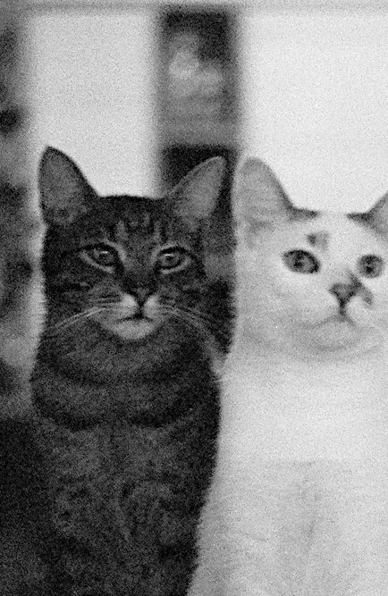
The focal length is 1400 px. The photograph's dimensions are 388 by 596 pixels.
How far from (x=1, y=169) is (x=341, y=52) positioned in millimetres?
988

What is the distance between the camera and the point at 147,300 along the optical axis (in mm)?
1061

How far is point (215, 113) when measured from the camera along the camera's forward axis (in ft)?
12.4

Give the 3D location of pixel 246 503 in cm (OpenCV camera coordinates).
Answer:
(4, 14, 97)

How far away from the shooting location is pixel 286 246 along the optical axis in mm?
1022

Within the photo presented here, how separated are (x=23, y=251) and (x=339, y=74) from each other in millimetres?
1017

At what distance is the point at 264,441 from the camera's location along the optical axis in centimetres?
99

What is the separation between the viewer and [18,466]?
8.63ft

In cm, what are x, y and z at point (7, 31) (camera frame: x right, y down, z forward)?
(-48, -68, 374)

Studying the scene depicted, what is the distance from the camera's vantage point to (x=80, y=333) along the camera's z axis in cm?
107

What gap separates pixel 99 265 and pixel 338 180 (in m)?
2.72

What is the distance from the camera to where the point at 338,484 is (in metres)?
0.97

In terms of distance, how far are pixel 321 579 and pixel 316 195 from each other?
2.83 metres

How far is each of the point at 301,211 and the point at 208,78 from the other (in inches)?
110

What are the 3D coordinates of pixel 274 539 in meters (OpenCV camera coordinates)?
(0.06, 0.17, 0.97)

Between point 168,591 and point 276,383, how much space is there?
175 millimetres

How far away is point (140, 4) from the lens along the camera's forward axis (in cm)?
378

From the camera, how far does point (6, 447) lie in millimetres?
2656
